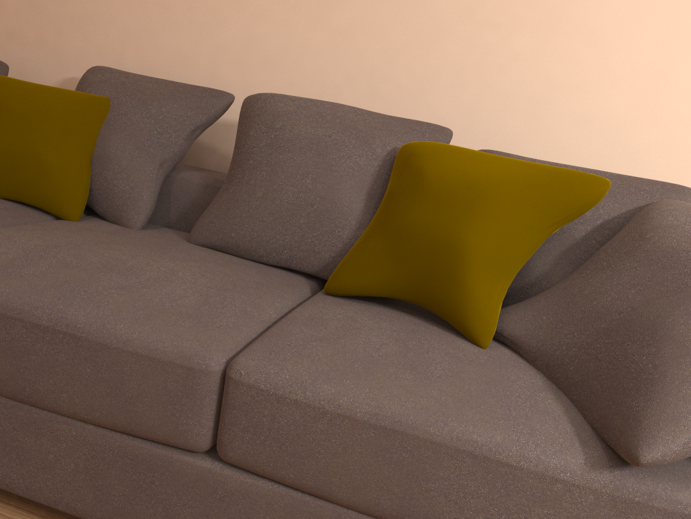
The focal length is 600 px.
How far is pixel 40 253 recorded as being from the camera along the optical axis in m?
1.59

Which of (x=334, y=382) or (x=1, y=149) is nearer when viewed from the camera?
(x=334, y=382)

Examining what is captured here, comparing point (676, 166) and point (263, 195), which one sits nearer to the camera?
point (263, 195)

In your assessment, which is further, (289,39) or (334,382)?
(289,39)

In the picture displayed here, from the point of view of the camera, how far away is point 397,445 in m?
1.16

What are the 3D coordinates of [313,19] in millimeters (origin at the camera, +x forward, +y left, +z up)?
(2498, 134, 998)

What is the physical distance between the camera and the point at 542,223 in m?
1.54

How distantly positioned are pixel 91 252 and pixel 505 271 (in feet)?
3.68

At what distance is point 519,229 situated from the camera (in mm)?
1531

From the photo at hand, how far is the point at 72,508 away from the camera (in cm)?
141

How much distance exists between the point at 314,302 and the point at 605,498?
2.89 feet

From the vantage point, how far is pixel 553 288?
1556 mm

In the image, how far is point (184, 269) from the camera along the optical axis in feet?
5.52

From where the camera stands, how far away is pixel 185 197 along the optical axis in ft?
7.49

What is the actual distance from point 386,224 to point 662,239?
70 cm

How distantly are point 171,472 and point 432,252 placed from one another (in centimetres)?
82

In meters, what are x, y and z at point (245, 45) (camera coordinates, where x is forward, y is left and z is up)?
(2.59, 0.43, 0.92)

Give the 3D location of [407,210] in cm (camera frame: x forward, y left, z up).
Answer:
(165, -17, 14)

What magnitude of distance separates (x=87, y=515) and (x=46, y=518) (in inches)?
5.7

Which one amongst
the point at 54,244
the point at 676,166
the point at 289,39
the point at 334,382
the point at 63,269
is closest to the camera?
the point at 334,382

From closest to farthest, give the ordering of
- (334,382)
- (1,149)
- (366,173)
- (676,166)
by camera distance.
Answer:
(334,382)
(366,173)
(1,149)
(676,166)

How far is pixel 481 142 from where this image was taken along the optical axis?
7.93 ft

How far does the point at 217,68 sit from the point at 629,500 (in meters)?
2.29
